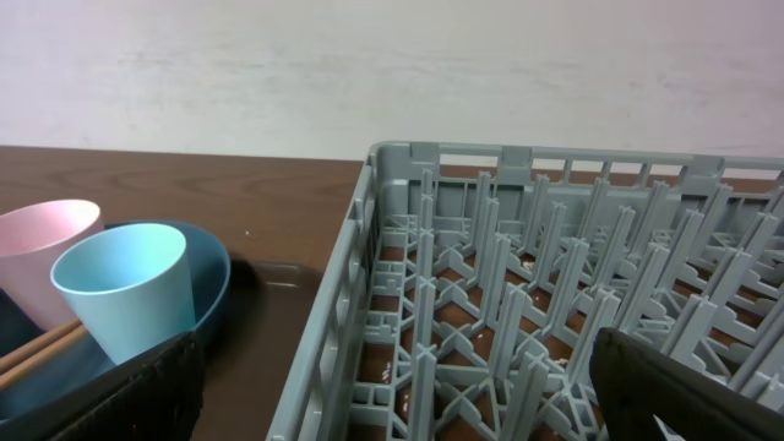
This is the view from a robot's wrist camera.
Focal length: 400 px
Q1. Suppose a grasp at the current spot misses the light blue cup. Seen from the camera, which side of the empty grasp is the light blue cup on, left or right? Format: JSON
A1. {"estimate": "left"}

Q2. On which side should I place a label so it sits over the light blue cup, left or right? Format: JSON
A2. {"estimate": "left"}

